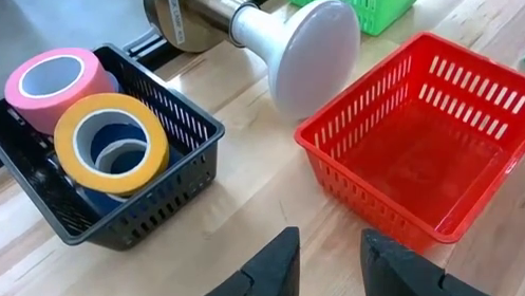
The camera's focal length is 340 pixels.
The range from the camera to the red basket at (422,135) is 11.4 inches.
The real width of the red basket at (422,135) is roughly 4.6 inches.
